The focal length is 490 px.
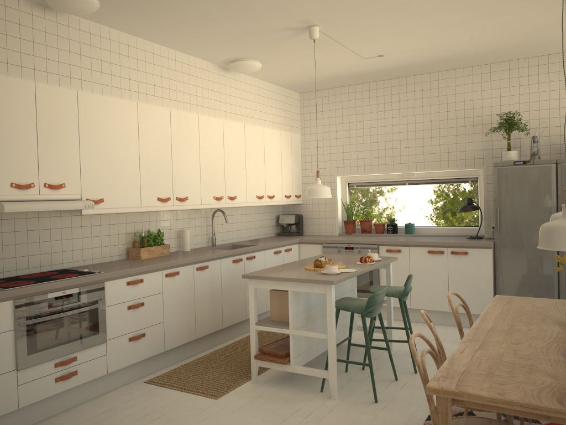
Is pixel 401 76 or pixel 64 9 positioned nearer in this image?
pixel 64 9

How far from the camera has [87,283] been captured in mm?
3563

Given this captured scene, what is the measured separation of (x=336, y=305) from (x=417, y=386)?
0.88 metres

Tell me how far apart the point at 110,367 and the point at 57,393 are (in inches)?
16.2

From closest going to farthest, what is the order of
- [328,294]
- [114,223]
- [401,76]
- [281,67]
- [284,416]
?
[284,416] < [328,294] < [114,223] < [281,67] < [401,76]

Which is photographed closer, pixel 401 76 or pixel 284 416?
pixel 284 416

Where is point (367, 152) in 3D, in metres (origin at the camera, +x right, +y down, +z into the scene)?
(1.09, -0.73, 6.32)

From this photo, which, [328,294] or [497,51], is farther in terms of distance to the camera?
[497,51]

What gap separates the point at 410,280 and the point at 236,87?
2.93 m

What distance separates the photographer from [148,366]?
13.5 feet

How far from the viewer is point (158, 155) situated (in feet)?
14.7

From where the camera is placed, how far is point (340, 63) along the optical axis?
5337 mm

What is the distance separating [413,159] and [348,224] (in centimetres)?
118

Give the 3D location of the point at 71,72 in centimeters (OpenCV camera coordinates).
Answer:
(-161, -103, 373)

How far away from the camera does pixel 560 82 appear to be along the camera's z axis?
17.0 ft

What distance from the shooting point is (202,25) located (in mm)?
4049

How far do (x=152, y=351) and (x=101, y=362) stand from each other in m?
0.51

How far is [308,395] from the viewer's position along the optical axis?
360 centimetres

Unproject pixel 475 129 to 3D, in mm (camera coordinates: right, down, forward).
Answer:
(2210, -909, 5640)

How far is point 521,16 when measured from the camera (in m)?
4.08

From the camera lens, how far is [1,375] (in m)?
3.02

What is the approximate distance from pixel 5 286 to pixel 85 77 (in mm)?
1690

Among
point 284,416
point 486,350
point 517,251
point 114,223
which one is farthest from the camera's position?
point 517,251
